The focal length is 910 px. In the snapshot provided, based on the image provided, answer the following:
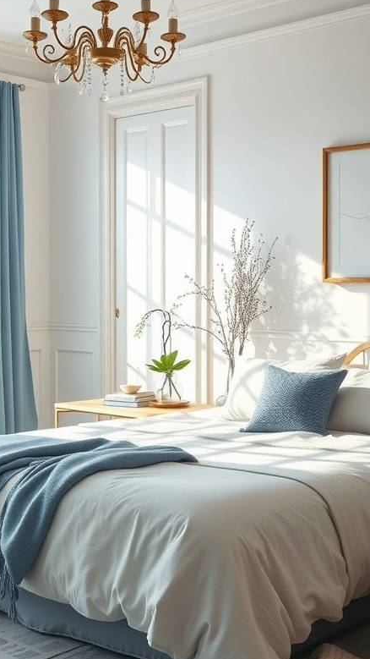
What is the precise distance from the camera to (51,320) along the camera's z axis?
6707 millimetres

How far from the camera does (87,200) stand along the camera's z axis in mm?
6428

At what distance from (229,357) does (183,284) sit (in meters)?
0.69

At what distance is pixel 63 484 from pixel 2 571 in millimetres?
394

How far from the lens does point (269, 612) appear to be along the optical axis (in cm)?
263

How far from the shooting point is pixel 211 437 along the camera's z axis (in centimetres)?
402

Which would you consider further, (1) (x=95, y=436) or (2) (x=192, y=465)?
(1) (x=95, y=436)

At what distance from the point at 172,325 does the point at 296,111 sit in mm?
1561

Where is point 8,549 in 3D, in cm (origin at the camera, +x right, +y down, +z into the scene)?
(-60, 75, 311)

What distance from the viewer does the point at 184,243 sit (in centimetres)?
580

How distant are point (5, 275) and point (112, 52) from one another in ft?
8.69

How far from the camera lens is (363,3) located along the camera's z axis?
4843mm

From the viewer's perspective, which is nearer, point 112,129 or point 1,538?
point 1,538

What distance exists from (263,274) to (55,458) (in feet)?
7.43

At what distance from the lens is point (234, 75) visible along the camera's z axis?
216 inches

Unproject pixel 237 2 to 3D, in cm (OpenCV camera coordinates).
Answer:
(30, -186, 521)

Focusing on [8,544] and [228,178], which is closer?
[8,544]

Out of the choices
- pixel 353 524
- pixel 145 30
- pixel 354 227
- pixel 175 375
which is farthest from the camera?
pixel 175 375

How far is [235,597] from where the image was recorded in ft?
8.39

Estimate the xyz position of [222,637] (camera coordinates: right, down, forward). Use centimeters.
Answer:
(11, 86, 254)

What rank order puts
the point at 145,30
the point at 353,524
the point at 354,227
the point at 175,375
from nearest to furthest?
the point at 353,524 → the point at 145,30 → the point at 354,227 → the point at 175,375

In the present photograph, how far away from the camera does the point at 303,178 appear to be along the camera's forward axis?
5133 millimetres

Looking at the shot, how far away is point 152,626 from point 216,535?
318 mm
